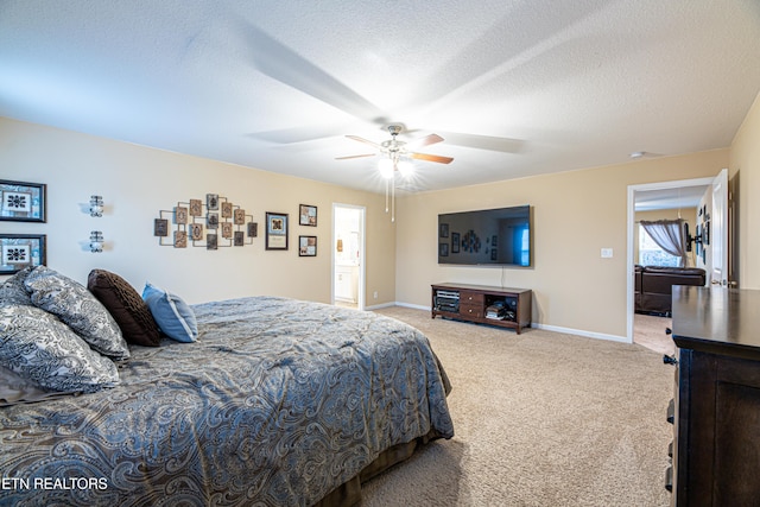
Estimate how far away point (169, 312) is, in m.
1.800
